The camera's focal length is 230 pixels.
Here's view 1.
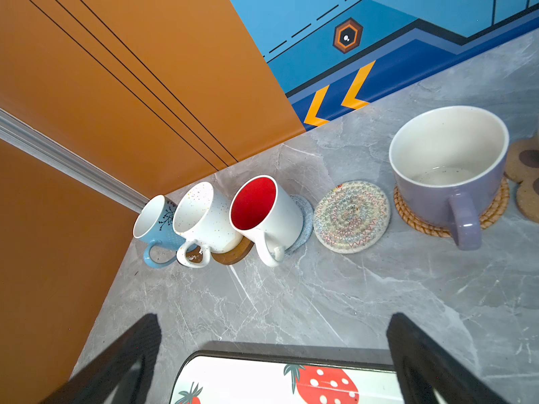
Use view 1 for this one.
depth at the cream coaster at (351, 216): 12.3 in.
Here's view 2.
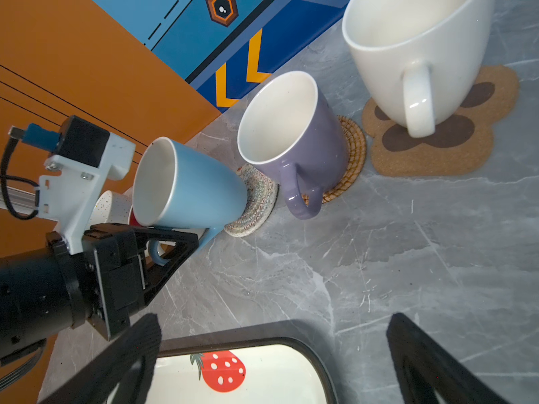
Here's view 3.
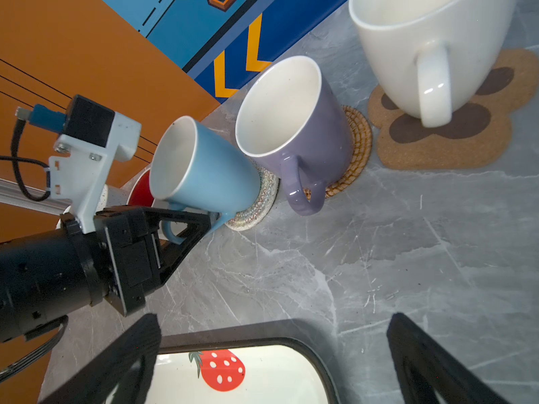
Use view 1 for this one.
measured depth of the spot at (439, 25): 13.0 in.
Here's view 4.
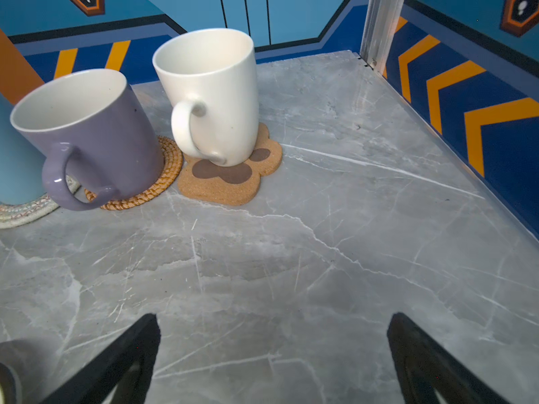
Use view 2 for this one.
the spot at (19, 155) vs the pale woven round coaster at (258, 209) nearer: The pale woven round coaster at (258, 209).
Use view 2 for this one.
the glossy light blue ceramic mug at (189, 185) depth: 8.4 in.
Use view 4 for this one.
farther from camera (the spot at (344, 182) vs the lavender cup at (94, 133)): The spot at (344, 182).
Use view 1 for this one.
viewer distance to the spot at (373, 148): 14.0 in.
